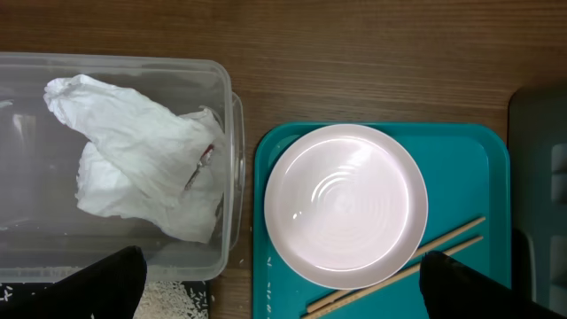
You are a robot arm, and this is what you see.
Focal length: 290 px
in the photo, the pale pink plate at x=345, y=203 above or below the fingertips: above
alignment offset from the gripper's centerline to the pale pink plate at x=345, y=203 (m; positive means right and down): (0.07, 0.12)
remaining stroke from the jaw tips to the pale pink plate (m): 0.21
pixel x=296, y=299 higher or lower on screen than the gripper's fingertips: lower
